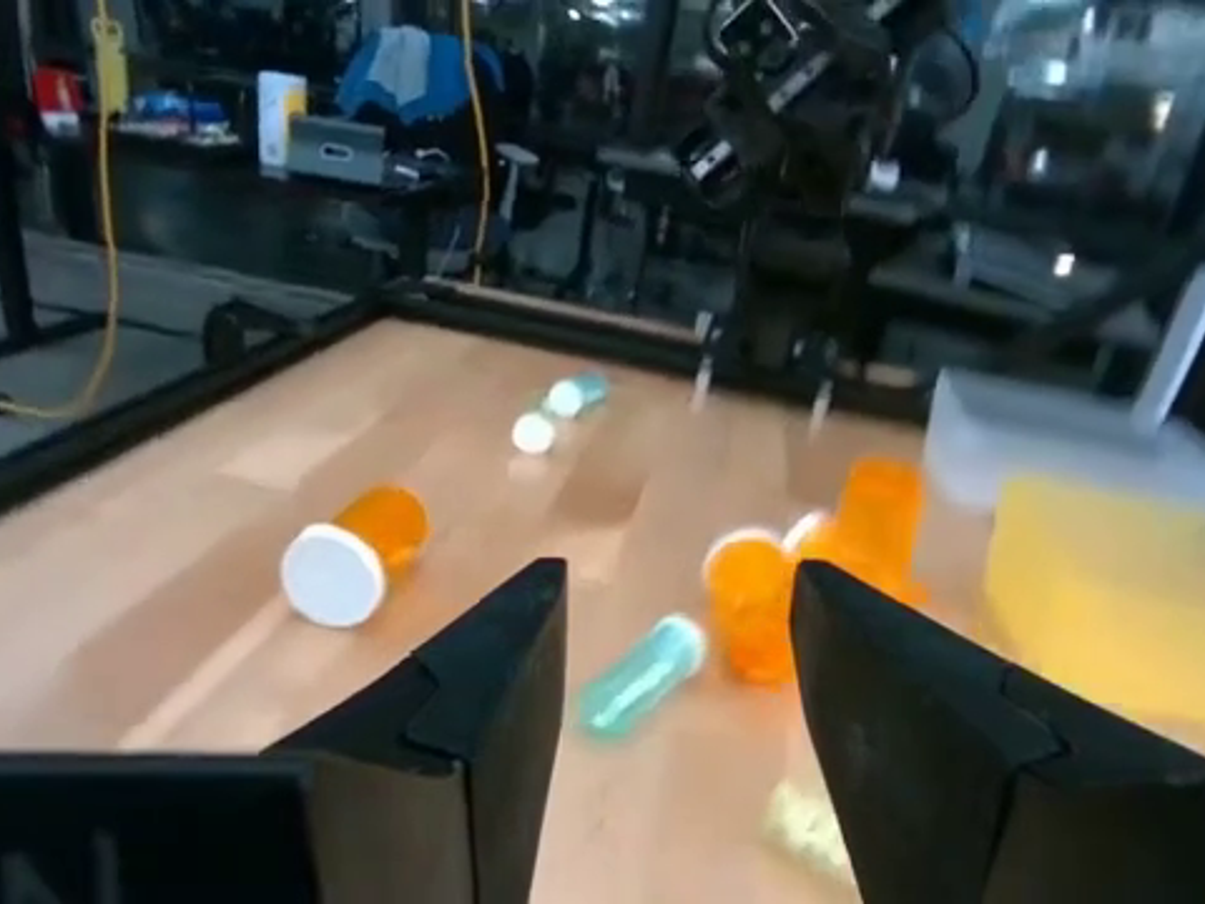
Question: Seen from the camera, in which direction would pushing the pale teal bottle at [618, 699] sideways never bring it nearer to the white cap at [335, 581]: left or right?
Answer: Right

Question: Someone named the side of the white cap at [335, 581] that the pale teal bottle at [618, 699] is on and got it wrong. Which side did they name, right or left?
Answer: Left

